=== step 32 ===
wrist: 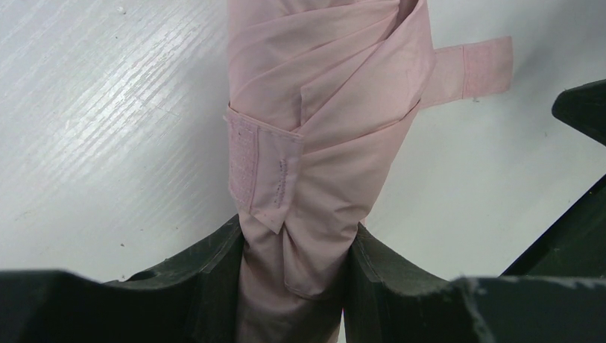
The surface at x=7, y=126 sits 0.133 metres from the camera.
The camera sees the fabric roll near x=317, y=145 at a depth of 0.097 metres.
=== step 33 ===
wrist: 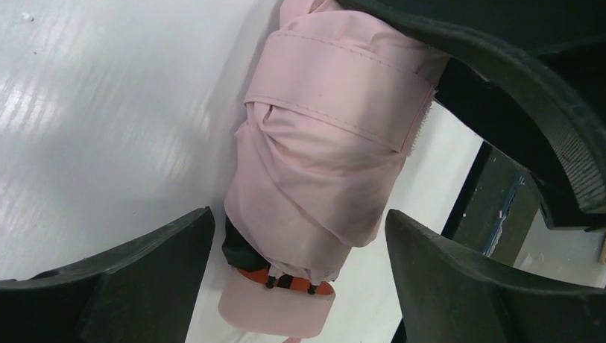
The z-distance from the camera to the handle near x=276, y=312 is 0.146 metres.
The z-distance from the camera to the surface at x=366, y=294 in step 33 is 0.229 metres.
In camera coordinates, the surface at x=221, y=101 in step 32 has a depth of 0.152 metres.
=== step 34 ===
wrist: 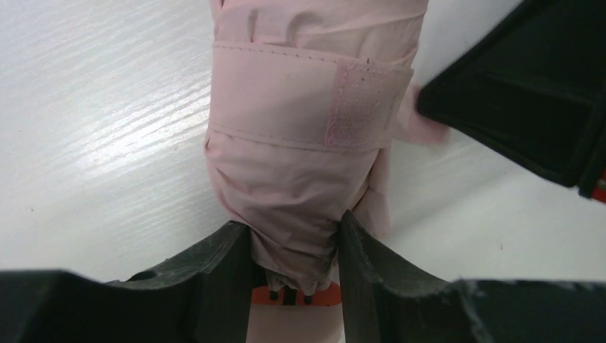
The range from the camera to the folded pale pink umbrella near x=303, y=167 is 0.100 metres.
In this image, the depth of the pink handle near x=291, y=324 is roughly 0.134 metres.
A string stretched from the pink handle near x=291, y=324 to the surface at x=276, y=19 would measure 0.115 metres.
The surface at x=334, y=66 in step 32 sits 0.097 metres from the camera.
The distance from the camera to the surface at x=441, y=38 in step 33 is 0.100 metres.
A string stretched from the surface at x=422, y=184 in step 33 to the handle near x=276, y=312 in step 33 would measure 0.145 metres.
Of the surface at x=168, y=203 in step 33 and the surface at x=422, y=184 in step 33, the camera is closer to the surface at x=168, y=203 in step 33.
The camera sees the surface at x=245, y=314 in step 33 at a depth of 0.145 metres.
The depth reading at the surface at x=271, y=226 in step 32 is 0.103 metres.
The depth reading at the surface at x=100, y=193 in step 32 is 0.148 metres.
